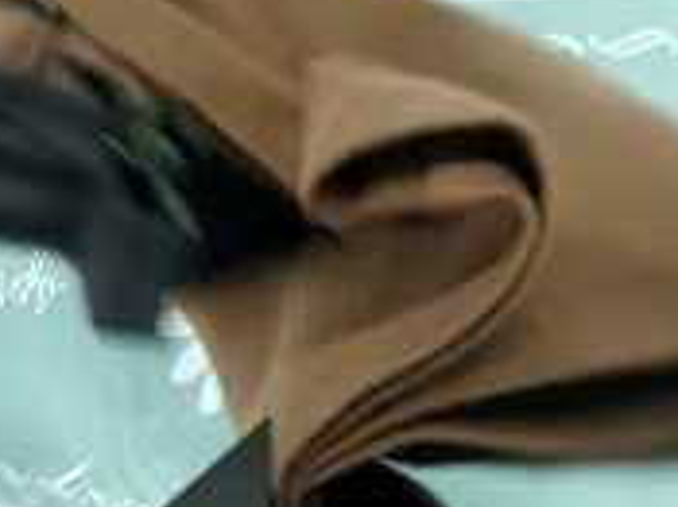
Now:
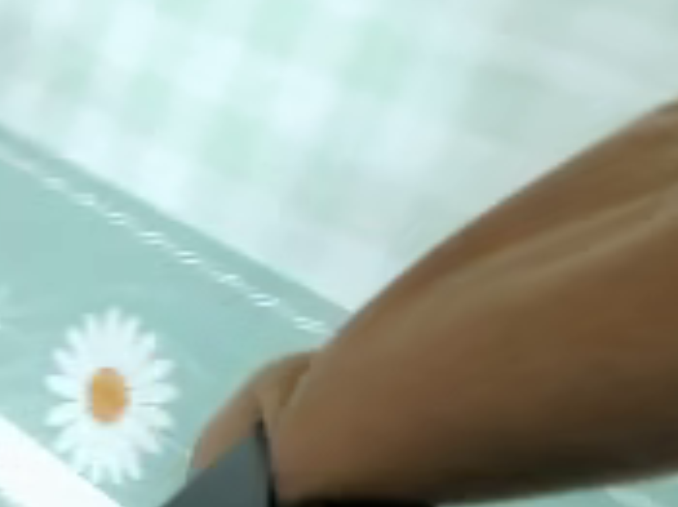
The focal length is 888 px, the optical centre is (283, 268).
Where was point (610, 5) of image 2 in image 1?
out of view
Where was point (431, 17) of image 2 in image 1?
out of view
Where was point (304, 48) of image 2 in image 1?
out of view
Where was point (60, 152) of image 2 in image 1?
out of view
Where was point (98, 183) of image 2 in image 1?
out of view
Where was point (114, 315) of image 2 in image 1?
out of view
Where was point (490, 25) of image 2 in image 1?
out of view
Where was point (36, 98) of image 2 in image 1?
out of view
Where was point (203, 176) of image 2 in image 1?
out of view
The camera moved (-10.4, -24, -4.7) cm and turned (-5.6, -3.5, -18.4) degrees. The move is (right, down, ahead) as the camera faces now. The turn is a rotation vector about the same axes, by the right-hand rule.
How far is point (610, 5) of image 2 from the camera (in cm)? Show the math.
Match in image 1: out of view, so can't triangulate
Estimated depth ≈ 44.8 cm
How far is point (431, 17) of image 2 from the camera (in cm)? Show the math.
Match in image 1: out of view, so can't triangulate
Estimated depth ≈ 50.1 cm
